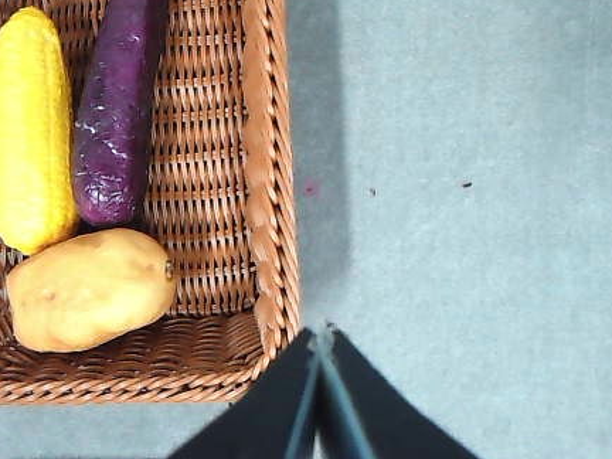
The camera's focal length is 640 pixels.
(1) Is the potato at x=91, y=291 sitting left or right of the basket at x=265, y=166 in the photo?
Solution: left
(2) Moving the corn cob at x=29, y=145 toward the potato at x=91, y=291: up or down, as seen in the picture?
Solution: down
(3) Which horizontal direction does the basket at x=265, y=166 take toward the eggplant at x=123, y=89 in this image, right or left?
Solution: left
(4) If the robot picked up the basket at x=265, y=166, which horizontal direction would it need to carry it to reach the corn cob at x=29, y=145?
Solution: left
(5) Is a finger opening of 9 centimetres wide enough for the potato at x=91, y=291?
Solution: Yes.
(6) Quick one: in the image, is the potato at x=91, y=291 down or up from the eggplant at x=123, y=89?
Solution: down
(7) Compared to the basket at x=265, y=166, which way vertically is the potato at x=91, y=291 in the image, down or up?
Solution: down
